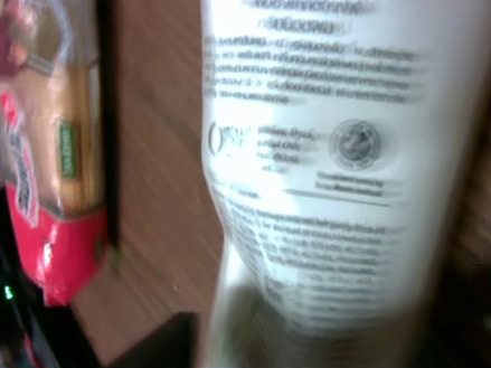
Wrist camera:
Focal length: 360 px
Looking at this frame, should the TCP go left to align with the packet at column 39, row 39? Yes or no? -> Yes.
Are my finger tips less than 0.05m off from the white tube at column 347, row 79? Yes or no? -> No.
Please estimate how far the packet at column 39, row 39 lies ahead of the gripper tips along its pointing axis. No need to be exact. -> 0.10m.
